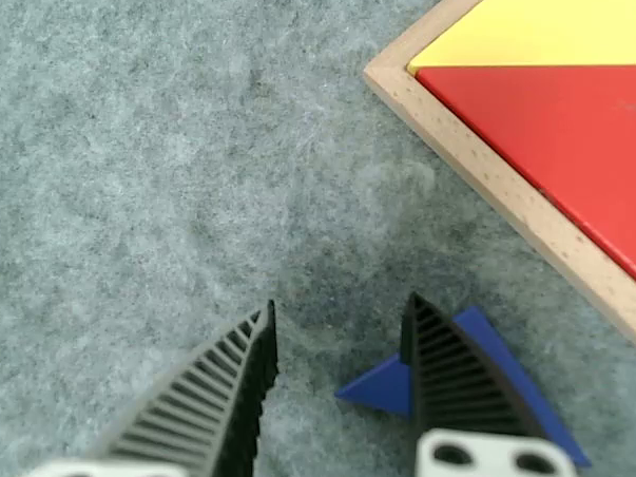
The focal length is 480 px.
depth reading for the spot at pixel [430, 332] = 4.3 in
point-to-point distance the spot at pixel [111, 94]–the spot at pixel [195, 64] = 1.3 in
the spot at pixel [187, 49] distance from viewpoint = 6.8 in
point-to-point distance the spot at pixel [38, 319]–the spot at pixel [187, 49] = 4.2 in
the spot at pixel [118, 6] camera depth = 7.2 in
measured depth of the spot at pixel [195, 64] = 6.7 in
